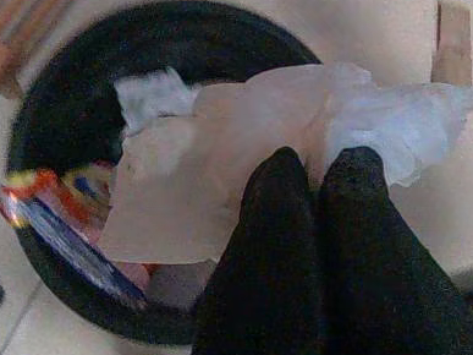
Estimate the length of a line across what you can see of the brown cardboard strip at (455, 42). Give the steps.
Physical size ~ 5.6 cm
Edge pixels: (435, 41), (471, 44)
Size in the image = sqrt((471 - 435)**2 + (44 - 41)**2) = 36 px
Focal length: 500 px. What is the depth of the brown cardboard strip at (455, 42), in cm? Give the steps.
Depth = focal length * physical size / size in the image = 500 * 5.6 / 36 = 77.8 cm
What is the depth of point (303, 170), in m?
0.09
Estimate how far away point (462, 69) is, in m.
0.73
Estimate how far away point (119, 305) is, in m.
0.38
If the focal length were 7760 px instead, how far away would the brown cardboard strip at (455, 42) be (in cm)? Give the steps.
Depth = focal length * physical size / size in the image = 7760 * 5.6 / 36 = 1207.1 cm
